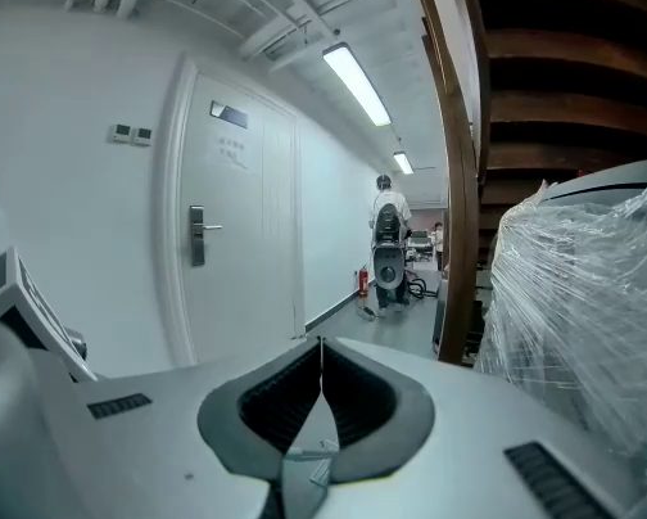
For this image, determine the depth of the point at (310, 330). Tell me briefly.
Roughly 2042 mm.
Is the point at (213, 328) out past 3000 mm from the camera? Write 1 for yes and 0 for no.
0
So how far is the point at (310, 330) from the point at (166, 93)? Answer in a sentence.
It comes to 2313 mm.
Guess how far the point at (159, 235) is from the lens. Answer in a sentence.
The depth is 834 mm.
camera to the point at (166, 93) distance pls
Answer in a sentence.
I'd estimate 684 mm.
Please report the distance between the lens and the point at (433, 189). Tell me briefly.
Roughly 4070 mm from the viewpoint.
At what distance from the camera does the point at (462, 257) appear? Answer in a sentence.
The depth is 976 mm.
How much distance lies between the point at (155, 326) and the point at (213, 328), point to point? Tell me briefly.
approx 375 mm
